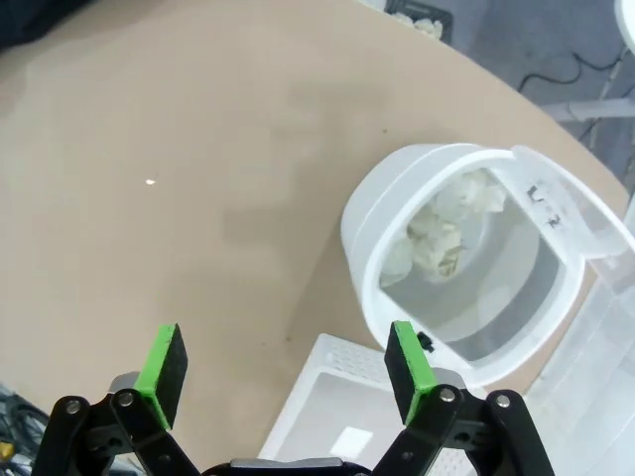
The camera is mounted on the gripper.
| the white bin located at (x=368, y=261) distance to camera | 17.5 centimetres |
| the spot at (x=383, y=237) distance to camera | 17.1 centimetres |
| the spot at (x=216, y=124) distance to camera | 28.0 centimetres |
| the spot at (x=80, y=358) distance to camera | 34.3 centimetres |
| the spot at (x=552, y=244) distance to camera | 18.1 centimetres |
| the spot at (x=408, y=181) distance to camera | 18.3 centimetres |
